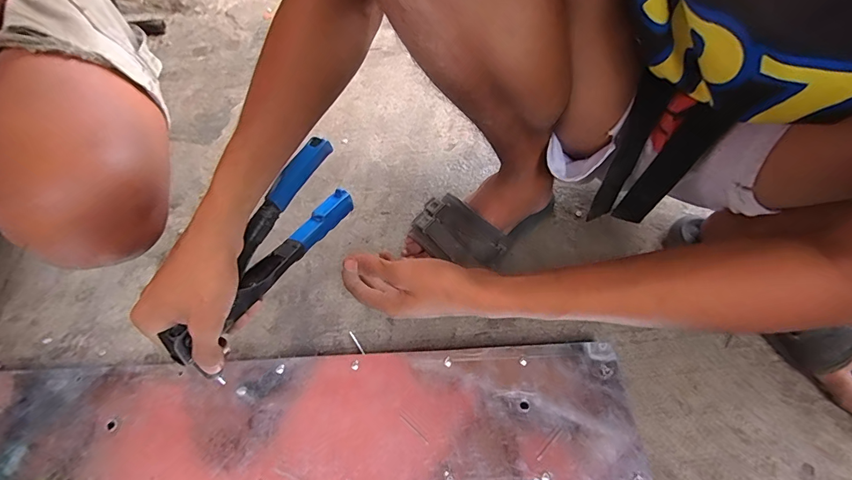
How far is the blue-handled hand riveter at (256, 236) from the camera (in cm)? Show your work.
Opposite edges: (332, 145), (167, 352)
True size ~ 25.5 cm
Size in pixels = sqrt((332 - 167)**2 + (352 - 145)**2) = 265 px
Focal length ~ 410 px
Distance = focal length * true size / size in pixels = 410 * 25.5 / 265 = 39.5 cm
